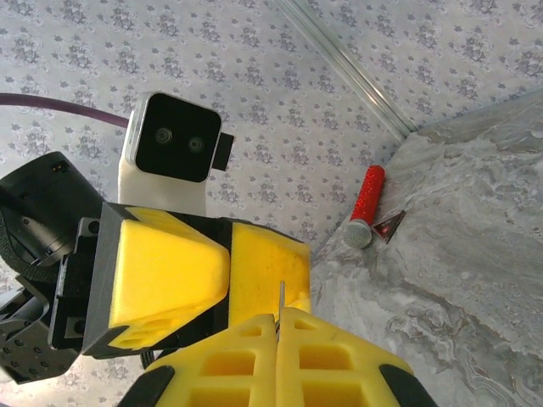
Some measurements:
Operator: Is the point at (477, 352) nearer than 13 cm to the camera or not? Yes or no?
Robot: no
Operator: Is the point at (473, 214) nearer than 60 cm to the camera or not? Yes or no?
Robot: yes
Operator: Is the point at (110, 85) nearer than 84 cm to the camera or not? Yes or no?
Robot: yes
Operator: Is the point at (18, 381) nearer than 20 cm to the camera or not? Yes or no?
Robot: no
